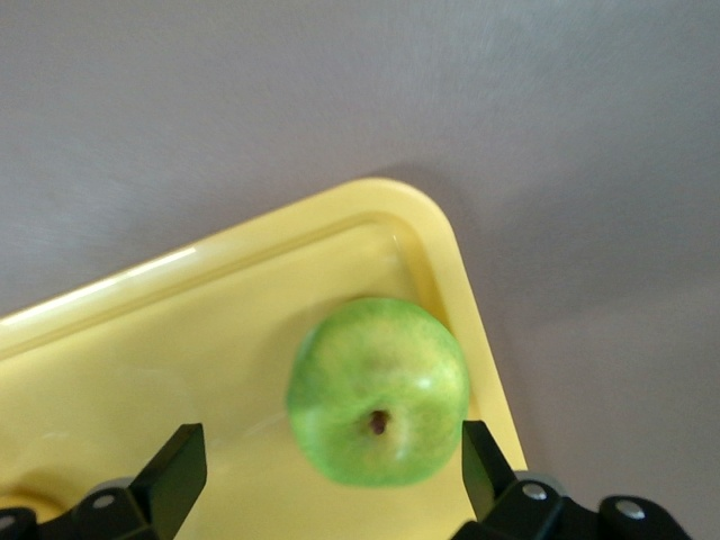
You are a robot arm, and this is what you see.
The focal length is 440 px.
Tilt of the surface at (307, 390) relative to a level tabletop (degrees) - 56°
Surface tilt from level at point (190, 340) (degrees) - 4°
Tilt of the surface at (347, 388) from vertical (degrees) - 47°
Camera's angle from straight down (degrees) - 17°
